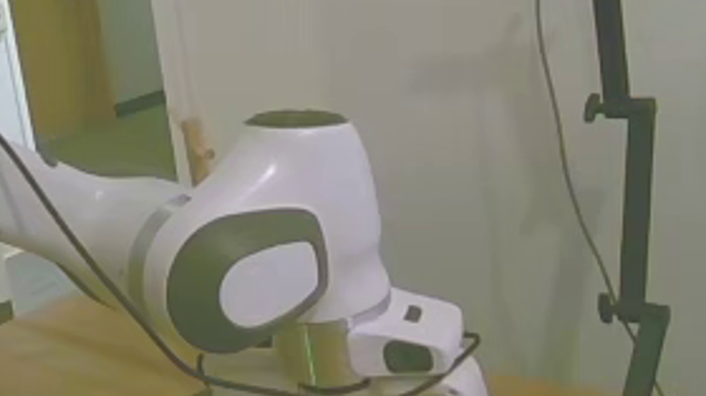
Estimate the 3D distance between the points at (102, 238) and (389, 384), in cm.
21.2
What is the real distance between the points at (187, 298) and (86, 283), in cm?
12.1
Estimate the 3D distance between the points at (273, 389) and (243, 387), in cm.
2.3
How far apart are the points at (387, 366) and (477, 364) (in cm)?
6.9
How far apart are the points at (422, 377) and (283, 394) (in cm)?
10.6
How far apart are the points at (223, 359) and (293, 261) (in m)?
0.163
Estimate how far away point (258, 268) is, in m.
0.577
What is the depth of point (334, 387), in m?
0.668
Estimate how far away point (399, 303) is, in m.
0.674
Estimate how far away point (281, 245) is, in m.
0.582
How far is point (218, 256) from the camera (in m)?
0.566
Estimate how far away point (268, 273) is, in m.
0.581
